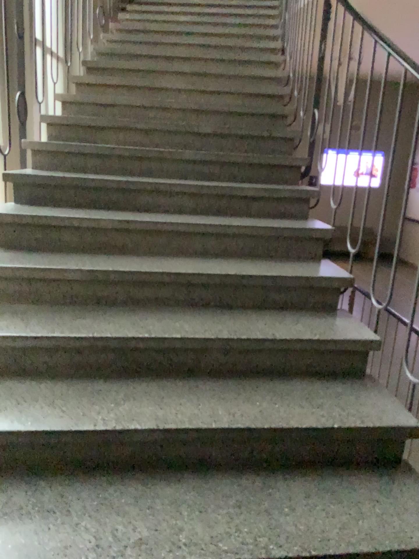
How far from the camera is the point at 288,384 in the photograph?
1.65m

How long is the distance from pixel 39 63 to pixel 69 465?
2384 millimetres

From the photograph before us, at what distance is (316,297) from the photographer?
6.39 ft

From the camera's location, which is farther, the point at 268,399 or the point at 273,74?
the point at 273,74

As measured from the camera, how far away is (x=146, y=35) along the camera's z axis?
13.8ft

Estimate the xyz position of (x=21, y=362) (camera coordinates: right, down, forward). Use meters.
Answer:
(-0.64, 0.31, 1.57)

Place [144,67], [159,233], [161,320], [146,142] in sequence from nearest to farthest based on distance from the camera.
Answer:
[161,320] < [159,233] < [146,142] < [144,67]

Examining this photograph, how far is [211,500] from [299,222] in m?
1.39

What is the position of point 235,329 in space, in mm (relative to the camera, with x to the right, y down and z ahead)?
(99, 206, 1676)

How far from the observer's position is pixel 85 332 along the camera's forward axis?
62.2 inches

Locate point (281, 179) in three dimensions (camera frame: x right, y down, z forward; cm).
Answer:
(42, -55, 266)

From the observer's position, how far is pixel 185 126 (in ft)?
9.66

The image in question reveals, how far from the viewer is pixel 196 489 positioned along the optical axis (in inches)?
51.0

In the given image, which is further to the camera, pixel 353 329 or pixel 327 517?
pixel 353 329

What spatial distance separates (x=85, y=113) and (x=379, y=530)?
2.82m

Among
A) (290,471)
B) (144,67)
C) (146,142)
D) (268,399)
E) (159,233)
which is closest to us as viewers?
(290,471)

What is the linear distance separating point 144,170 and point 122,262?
0.86 metres

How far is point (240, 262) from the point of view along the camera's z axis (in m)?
2.12

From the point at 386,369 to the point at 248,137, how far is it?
1724 millimetres

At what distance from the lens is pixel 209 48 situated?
4.01 meters

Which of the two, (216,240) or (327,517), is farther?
(216,240)

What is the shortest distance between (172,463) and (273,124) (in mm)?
2316

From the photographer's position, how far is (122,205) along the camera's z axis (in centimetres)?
231
